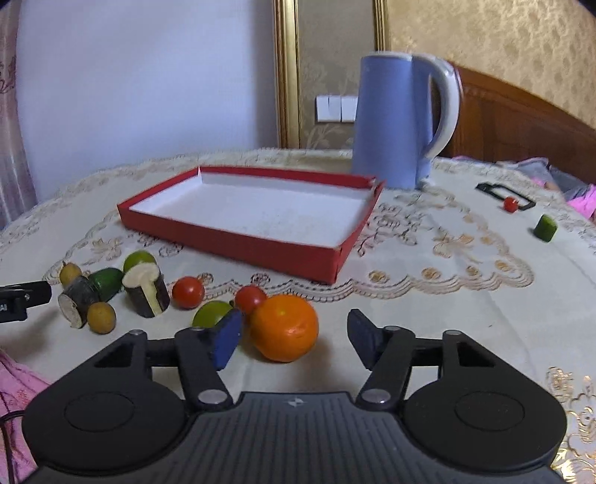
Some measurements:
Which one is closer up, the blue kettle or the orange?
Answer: the orange
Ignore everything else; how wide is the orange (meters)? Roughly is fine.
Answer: roughly 0.04m
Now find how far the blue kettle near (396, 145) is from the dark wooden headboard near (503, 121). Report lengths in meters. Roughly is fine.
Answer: roughly 1.01m
